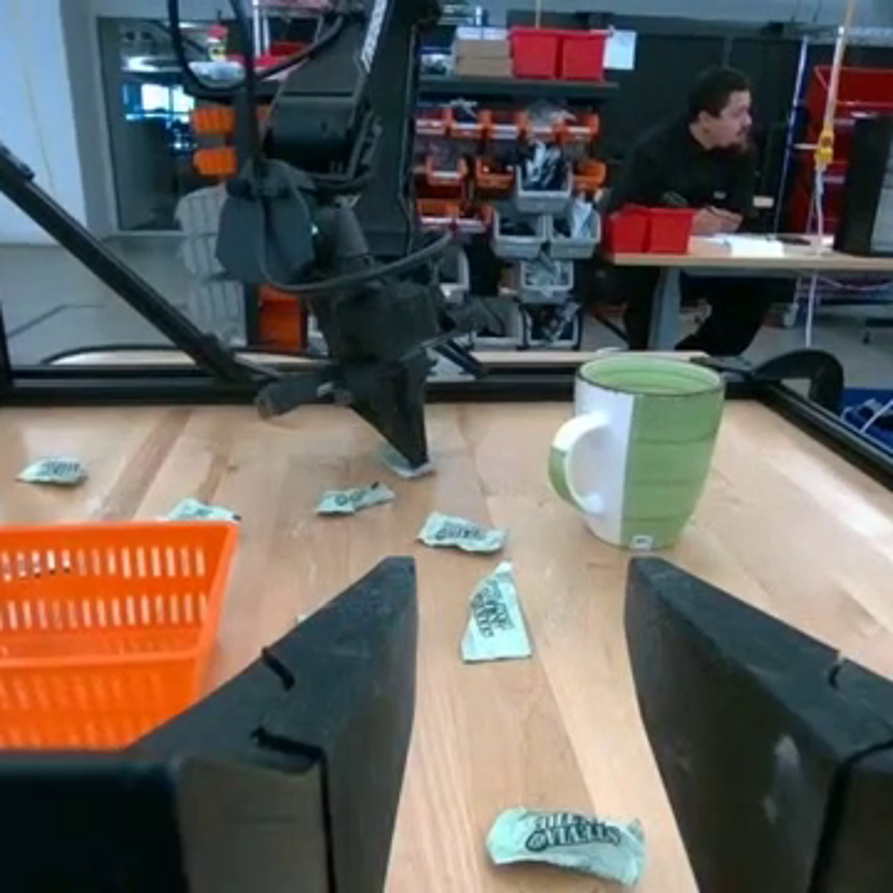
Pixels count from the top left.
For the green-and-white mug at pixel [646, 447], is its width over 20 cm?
no
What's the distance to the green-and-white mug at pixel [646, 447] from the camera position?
Around 45.6 cm.
